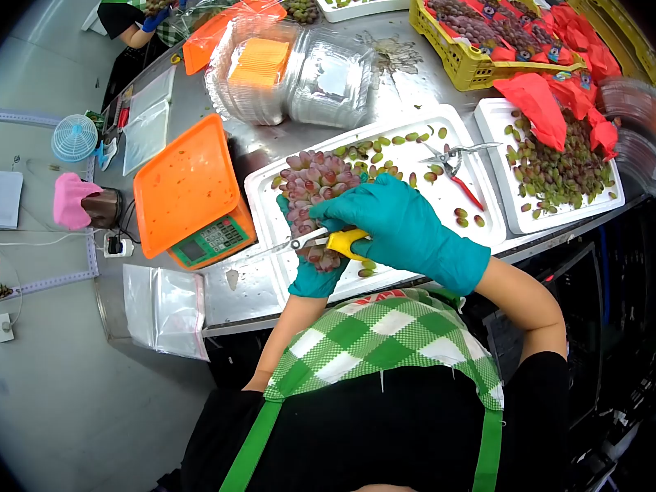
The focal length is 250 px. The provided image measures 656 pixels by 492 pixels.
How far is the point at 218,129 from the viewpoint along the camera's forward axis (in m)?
0.441

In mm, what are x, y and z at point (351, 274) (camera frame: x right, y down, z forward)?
(46, 55, 487)

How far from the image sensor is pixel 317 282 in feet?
1.030

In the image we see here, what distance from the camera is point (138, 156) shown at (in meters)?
0.659

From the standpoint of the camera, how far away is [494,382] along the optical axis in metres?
0.149

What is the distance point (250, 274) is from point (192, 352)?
30.4cm

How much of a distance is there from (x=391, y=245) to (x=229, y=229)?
391 millimetres

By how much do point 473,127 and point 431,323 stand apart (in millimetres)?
492

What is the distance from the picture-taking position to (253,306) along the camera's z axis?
21.82 inches

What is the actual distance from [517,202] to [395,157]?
27.6 centimetres

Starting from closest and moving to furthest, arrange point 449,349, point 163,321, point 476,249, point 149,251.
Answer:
point 449,349 < point 476,249 < point 149,251 < point 163,321

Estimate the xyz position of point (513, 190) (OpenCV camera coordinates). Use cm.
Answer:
(37.4, -11.6, 40.0)

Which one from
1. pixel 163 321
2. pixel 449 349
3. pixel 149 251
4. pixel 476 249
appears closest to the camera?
pixel 449 349

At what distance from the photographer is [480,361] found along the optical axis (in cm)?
16.7

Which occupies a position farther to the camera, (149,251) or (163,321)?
(163,321)

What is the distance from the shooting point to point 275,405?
167mm

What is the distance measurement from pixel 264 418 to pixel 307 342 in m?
0.081

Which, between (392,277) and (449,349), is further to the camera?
(392,277)

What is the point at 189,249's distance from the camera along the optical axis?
51.9 centimetres

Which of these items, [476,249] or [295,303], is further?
[295,303]

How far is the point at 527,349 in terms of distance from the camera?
19.9cm

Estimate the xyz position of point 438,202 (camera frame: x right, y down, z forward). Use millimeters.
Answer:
(217, -85, 456)

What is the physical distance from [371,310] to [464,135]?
0.412m
